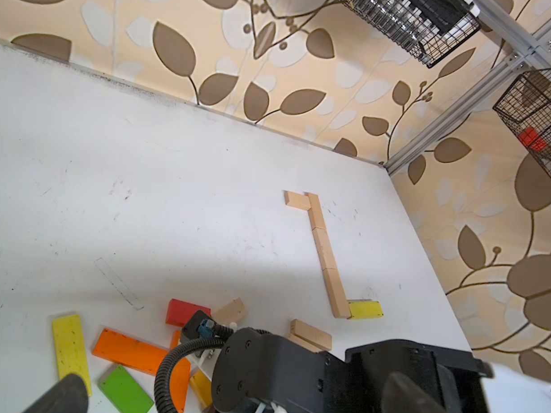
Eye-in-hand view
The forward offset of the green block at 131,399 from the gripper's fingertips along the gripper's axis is 156 mm.
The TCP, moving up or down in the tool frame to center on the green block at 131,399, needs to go 237 mm down.
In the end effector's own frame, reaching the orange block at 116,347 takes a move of 143 mm left, 203 mm down and 195 mm forward.
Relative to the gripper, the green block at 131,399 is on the left.
